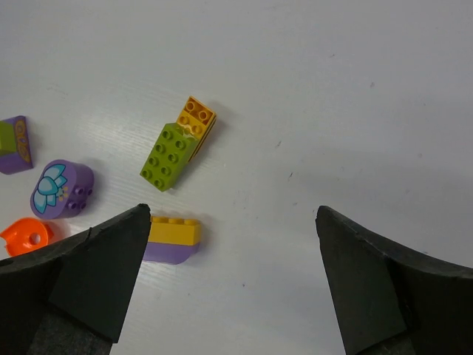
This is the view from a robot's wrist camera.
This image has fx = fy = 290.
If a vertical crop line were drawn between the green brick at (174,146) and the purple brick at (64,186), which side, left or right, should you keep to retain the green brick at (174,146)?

right

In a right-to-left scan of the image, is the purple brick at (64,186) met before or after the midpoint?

after

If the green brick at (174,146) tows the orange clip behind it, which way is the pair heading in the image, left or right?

right

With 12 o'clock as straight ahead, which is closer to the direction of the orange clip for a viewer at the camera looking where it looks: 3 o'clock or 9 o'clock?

9 o'clock

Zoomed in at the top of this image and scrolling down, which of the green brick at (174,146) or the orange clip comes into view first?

the green brick

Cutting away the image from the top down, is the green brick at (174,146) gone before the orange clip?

yes

